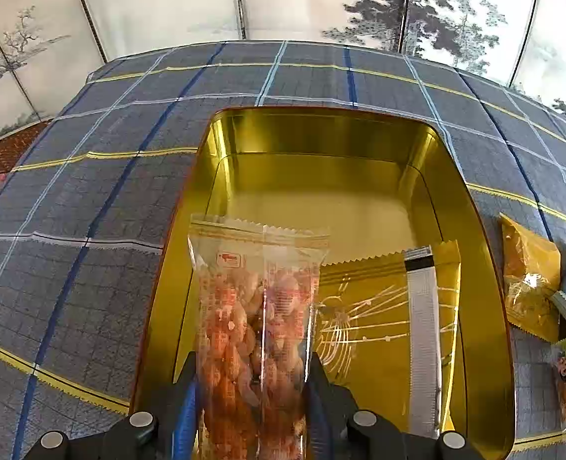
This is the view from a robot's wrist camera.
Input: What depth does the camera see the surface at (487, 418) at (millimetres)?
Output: 109
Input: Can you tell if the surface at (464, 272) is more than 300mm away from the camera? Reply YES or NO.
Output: NO
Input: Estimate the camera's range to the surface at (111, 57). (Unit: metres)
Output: 0.848
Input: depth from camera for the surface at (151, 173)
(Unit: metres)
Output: 0.255
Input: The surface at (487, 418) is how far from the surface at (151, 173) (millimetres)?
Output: 304
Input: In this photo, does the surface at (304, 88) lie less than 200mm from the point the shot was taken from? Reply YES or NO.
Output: NO
